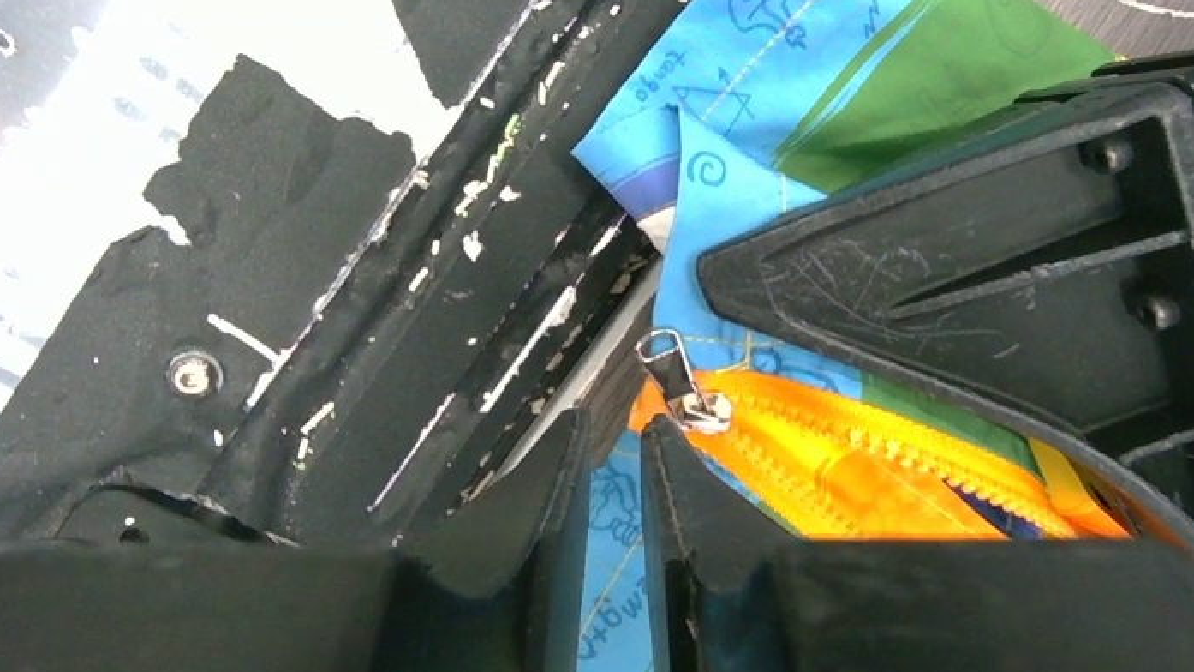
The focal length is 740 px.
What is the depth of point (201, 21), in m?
0.159
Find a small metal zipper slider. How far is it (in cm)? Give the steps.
Position in the image: (698, 408)
Edge pixels: (645, 334), (719, 433)
Size in the image = sqrt((719 - 645)^2 + (433 - 334)^2) = 124 px
True size: about 2.6 cm
Depth = focal length * true size / size in the image = 740 * 2.6 / 124 = 15.5 cm
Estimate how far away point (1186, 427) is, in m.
0.129
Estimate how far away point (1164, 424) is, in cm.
13.2
